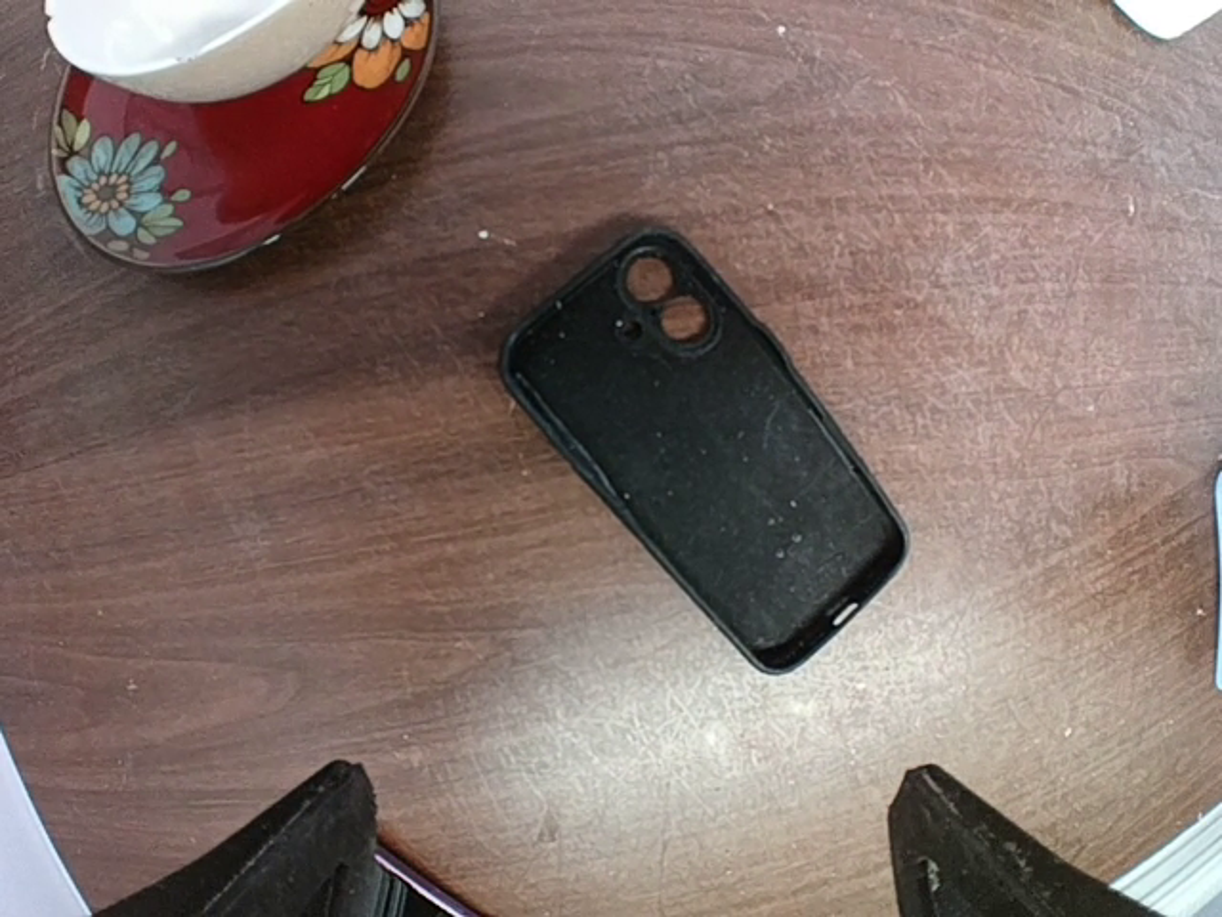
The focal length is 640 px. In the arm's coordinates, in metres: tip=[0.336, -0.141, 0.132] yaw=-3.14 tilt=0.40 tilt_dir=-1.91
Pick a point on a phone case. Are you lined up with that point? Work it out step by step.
Phone case: pixel (707, 459)
Spot straight below the gripper: (583, 616)
Error right in the picture ~ 0.041 m
Error up in the picture ~ 0.054 m
Picture right, in the arm's axes = (cos(yaw), sin(yaw)) = (cos(-3.14), sin(-3.14)) = (-1.000, -0.002)
Picture up, in the arm's axes = (-sin(yaw), cos(yaw)) = (0.002, -1.000)
Move = error right * picture right + error up * picture up = 0.041 * (-1.000, -0.002) + 0.054 * (0.002, -1.000) = (-0.041, -0.054) m
Goal = tip + move = (0.336, -0.141) + (-0.041, -0.054) = (0.295, -0.195) m
Distance to move = sqrt((-0.041)**2 + (-0.054)**2) = 0.068 m
Lined up (within 0.02 m)? 0.068 >= 0.02, so no
